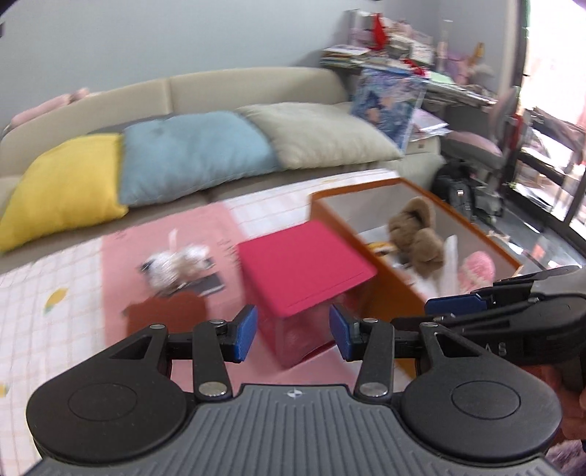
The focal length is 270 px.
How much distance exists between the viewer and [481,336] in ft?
0.341

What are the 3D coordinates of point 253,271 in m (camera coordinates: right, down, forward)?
(-0.043, 0.027, 0.282)

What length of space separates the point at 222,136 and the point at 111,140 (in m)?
0.390

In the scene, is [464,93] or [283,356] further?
[464,93]

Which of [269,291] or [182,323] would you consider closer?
[269,291]

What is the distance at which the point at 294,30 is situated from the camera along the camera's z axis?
1.254 m

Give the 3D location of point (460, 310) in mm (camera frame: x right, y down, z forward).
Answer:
(133, 53, 186)

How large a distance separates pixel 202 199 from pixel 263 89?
86.9cm

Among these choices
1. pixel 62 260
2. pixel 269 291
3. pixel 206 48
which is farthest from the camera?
pixel 206 48

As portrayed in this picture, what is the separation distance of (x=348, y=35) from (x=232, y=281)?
1820 mm

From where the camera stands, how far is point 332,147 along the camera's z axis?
28.74 inches

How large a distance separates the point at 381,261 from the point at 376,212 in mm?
246

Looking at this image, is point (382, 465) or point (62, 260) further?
point (62, 260)

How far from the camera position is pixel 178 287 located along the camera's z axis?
0.396 metres

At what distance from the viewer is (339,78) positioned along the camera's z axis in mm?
1402

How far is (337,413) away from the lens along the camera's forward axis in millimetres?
51

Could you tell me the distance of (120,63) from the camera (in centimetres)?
91.9

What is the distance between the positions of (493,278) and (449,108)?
2.168 metres

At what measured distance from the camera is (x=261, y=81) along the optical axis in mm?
1205

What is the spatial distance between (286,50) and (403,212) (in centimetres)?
142.4

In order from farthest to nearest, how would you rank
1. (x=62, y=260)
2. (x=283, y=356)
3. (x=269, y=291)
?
(x=62, y=260), (x=283, y=356), (x=269, y=291)

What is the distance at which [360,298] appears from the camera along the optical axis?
1.032 ft

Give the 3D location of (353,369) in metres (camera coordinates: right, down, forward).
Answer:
(0.075, 0.159, 0.318)
